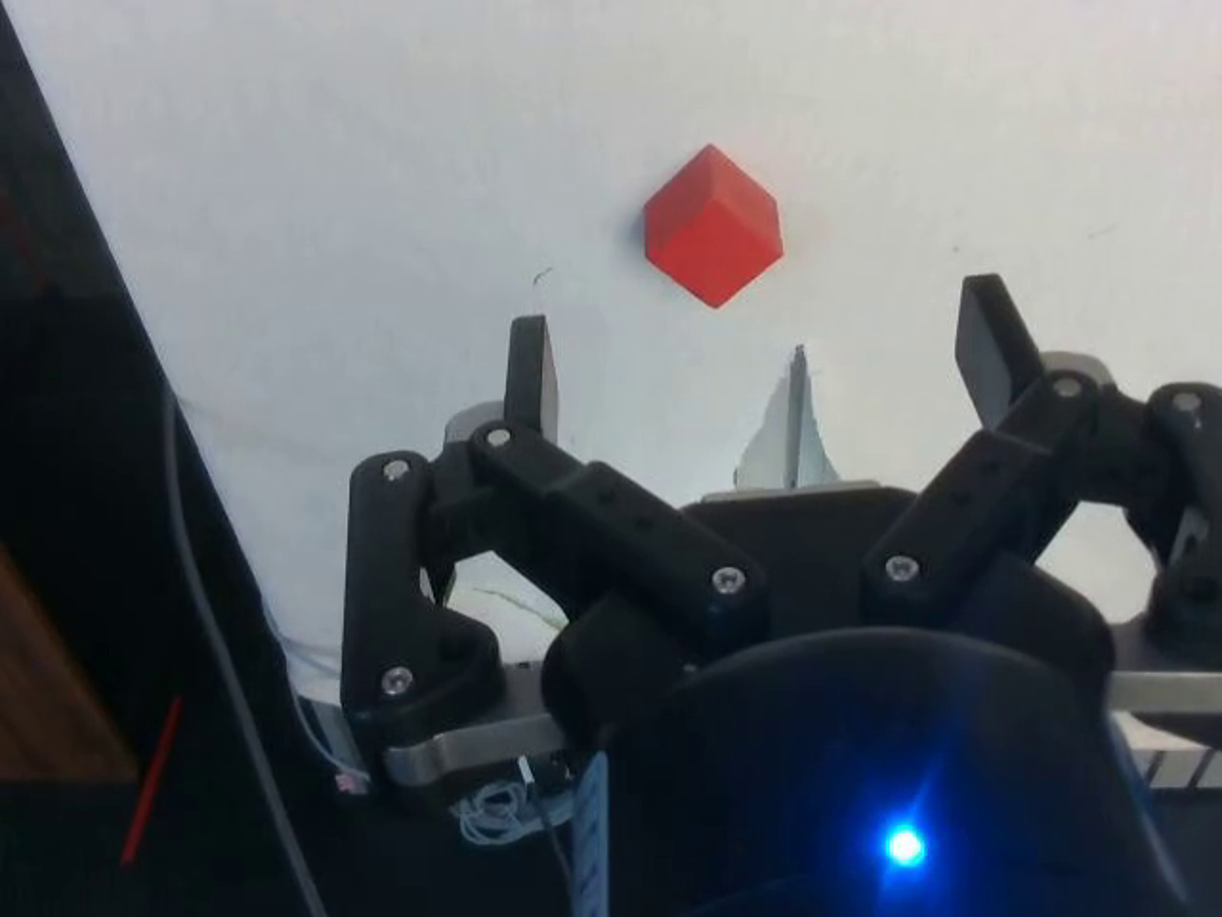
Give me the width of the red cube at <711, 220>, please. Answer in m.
0.067 meters
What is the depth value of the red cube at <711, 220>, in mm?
556 millimeters
